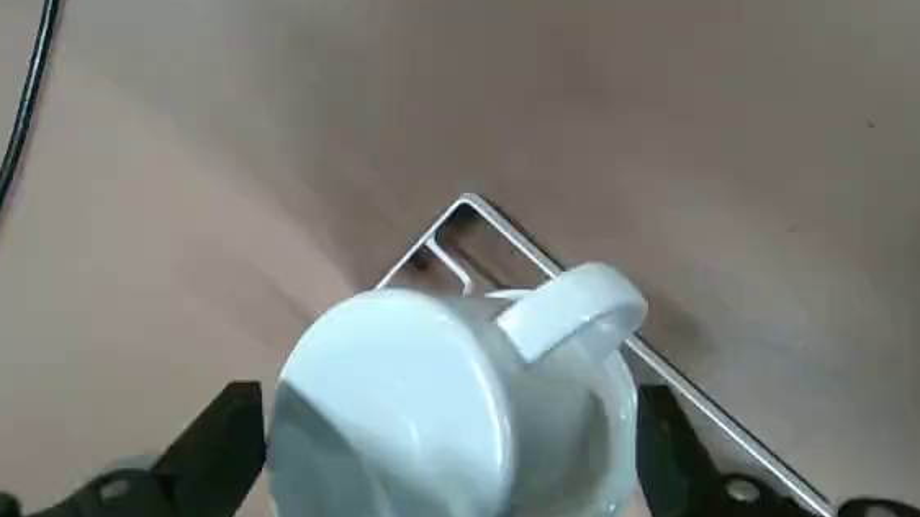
[request] Estimate the straight-line distance from the gripper tips to the white cup seen at (454, 432). Give it in centimetres. No need to be exact. Number only.
[reply] 3
